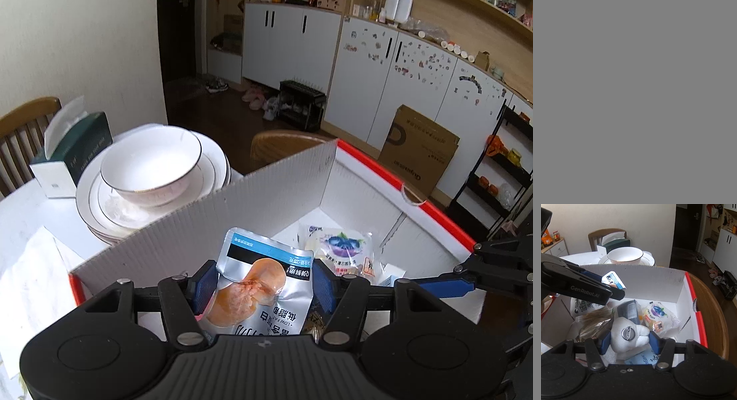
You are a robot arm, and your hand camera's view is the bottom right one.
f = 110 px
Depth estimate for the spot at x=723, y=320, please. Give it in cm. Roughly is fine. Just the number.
24
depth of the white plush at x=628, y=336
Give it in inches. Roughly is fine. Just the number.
5
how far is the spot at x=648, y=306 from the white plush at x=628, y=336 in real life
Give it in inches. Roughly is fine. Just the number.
5
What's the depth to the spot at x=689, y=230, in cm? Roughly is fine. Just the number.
219
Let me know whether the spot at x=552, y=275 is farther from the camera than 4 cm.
yes
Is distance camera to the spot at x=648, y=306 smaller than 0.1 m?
no
